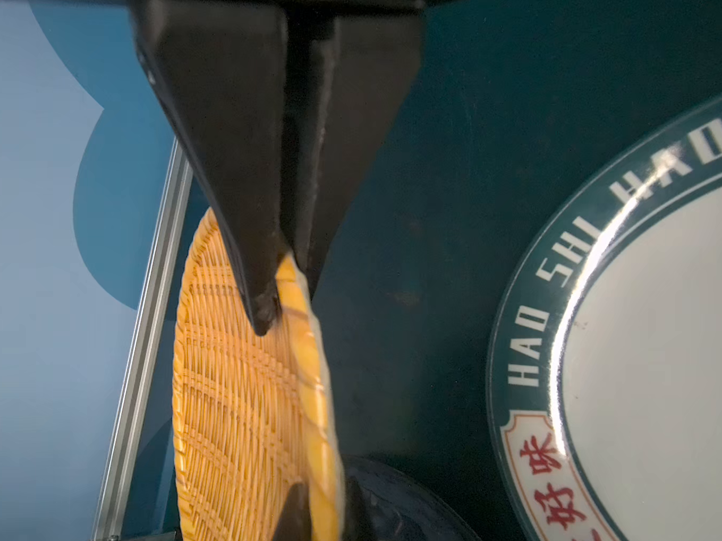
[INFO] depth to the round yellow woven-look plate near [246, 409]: 6.0 in.
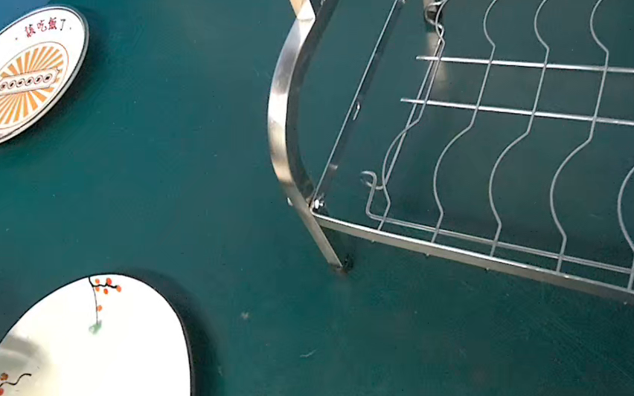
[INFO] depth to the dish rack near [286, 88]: 10.0 in.
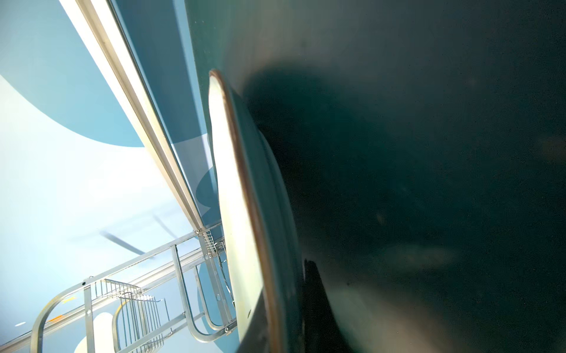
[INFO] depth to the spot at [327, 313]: 2.5 in.
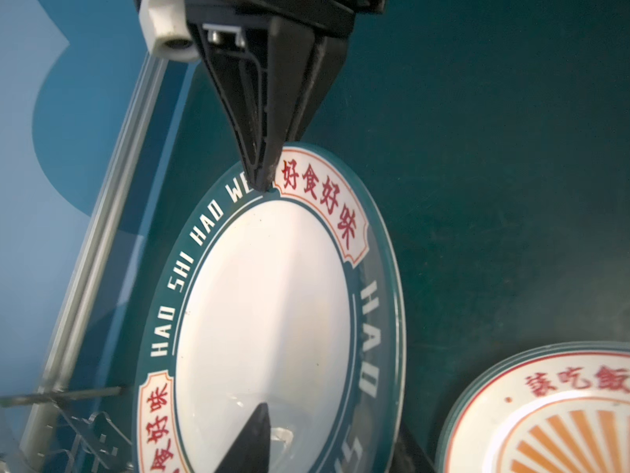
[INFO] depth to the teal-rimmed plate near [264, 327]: 5.9 in.
